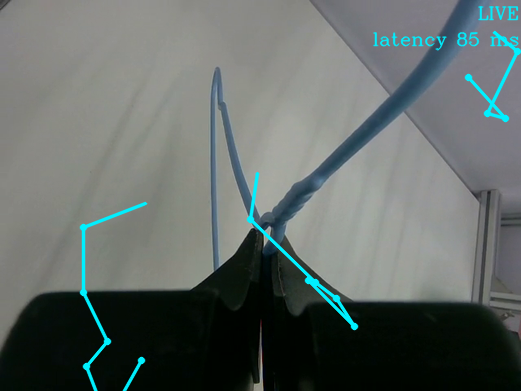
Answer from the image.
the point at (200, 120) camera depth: 39.7 centimeters
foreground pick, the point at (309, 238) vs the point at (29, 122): The point at (29, 122)
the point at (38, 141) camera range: 29.5 centimeters
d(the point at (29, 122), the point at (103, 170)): 7.5 centimeters
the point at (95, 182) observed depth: 31.9 centimeters
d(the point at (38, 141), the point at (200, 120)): 17.2 centimeters
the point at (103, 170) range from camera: 32.5 centimeters
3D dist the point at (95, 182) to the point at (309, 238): 29.9 centimeters
